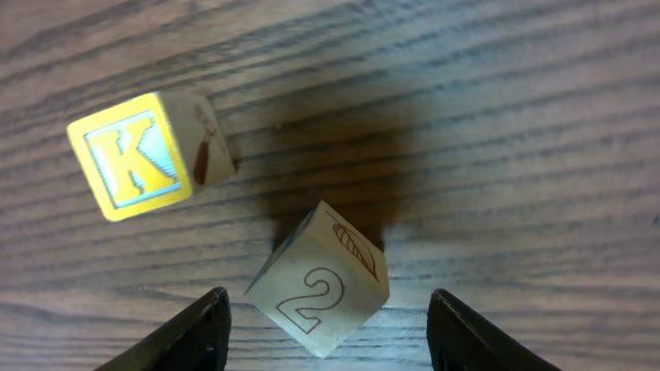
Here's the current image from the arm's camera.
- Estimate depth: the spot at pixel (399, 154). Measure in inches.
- Estimated at 4.4 inches.
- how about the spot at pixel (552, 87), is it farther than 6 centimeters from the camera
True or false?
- true
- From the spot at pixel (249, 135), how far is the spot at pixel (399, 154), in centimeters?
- Estimated: 5.2 centimeters.
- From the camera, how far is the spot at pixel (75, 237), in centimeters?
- About 13.4 centimeters.
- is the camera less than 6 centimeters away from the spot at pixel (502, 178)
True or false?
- false
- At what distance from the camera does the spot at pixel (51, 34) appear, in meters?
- Roughly 0.118 meters.
